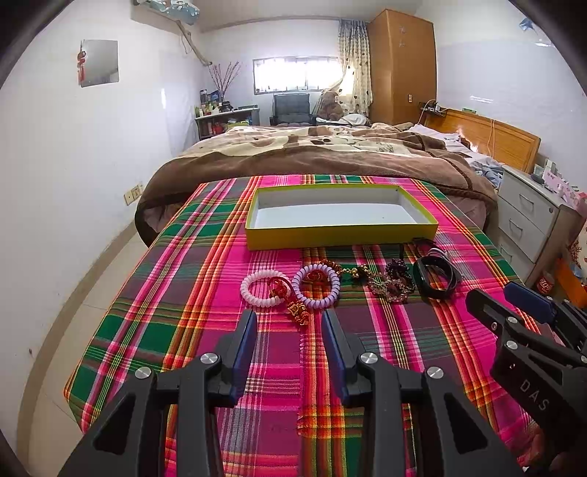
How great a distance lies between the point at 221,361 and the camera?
2.91 inches

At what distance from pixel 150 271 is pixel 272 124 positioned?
2.72 metres

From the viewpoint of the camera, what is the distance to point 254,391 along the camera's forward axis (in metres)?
0.15

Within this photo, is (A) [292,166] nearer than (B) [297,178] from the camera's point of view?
No

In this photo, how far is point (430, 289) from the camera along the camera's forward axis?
0.695 feet

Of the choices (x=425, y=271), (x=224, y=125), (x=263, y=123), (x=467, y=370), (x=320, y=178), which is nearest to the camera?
(x=467, y=370)

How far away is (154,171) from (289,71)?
2170mm

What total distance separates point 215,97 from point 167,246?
3.03 meters

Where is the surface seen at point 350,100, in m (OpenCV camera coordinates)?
(0.765, -2.019, 2.333)

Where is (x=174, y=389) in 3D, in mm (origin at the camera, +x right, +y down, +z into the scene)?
(-41, 47, 62)

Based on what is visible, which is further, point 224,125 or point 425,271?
point 224,125

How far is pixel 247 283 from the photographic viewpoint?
24.3 cm

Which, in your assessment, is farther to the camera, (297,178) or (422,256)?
(297,178)

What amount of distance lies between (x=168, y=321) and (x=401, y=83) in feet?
8.57

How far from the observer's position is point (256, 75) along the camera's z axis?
7.386ft

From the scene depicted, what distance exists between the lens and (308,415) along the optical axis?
0.14m

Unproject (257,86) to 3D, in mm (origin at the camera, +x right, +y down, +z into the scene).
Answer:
(-443, -2266, 2354)

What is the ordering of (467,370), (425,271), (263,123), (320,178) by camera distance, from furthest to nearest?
1. (263,123)
2. (320,178)
3. (425,271)
4. (467,370)

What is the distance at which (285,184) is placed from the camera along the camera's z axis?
0.49 metres

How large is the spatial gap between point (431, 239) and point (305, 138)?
3.529ft

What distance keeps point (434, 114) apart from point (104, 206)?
2930 mm

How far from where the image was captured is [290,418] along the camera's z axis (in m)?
0.14

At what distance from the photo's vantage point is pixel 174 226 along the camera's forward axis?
0.36 meters
